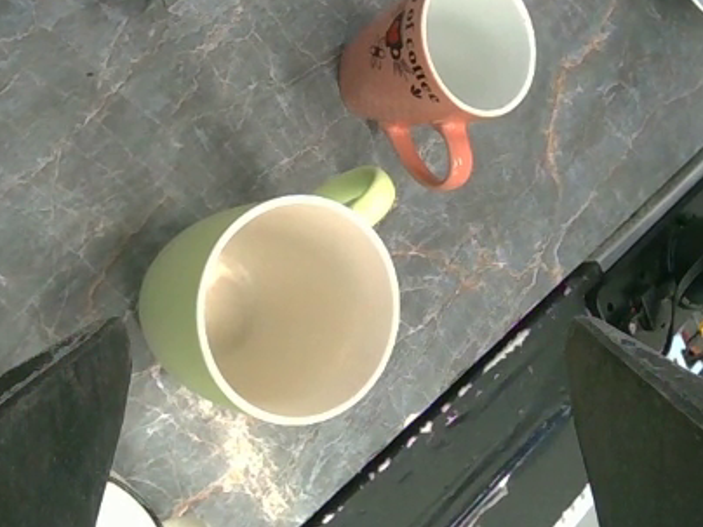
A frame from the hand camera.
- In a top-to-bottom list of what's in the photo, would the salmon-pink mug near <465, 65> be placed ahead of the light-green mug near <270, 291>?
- Yes.
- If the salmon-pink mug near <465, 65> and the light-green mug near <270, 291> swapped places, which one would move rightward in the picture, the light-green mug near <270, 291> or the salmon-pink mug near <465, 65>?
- The light-green mug.
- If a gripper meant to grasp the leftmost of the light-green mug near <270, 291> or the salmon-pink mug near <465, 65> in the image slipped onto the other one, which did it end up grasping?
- The salmon-pink mug.
